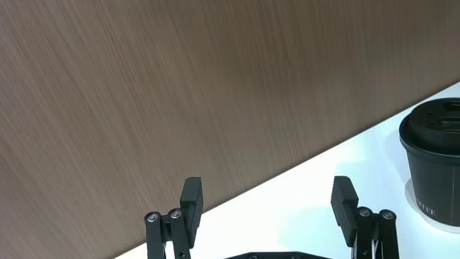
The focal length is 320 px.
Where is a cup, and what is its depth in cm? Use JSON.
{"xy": [458, 161], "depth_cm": 24.2}
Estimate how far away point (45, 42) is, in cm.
29.0
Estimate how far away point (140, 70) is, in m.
0.333
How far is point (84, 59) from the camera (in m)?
0.307
